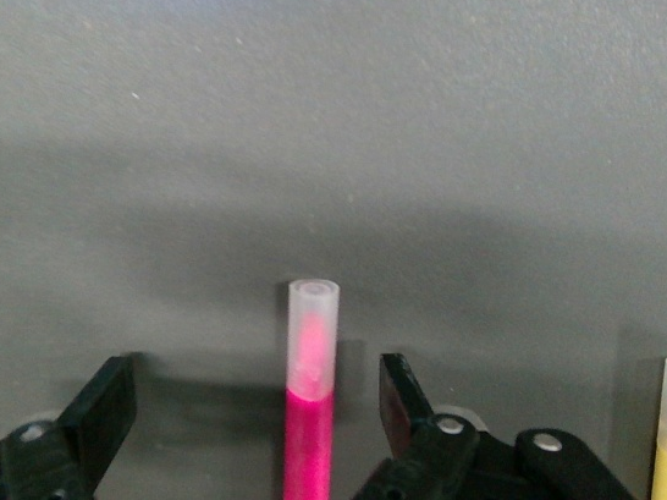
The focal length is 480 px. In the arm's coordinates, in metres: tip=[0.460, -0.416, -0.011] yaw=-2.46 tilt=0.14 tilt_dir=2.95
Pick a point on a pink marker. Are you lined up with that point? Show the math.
Pink marker: pixel (308, 440)
Spot straight below the gripper: (258, 390)
Error right in the image ≈ 0.016 m
Error up in the image ≈ -0.009 m
Image right, in the arm's axes = (cos(yaw), sin(yaw)) = (cos(-2.46), sin(-2.46)) = (-0.777, -0.630)
Image up, in the arm's axes = (-sin(yaw), cos(yaw)) = (0.630, -0.777)
Move = error right * image right + error up * image up = 0.016 * (-0.777, -0.630) + (-0.009) * (0.630, -0.777) = (-0.018, -0.003) m
New position = tip + move = (0.460, -0.416) + (-0.018, -0.003) = (0.442, -0.419) m
Distance to move = sqrt((-0.018)^2 + (-0.003)^2) = 0.018 m
Lined up (within 0.02 m)? 0.018 < 0.02, so yes
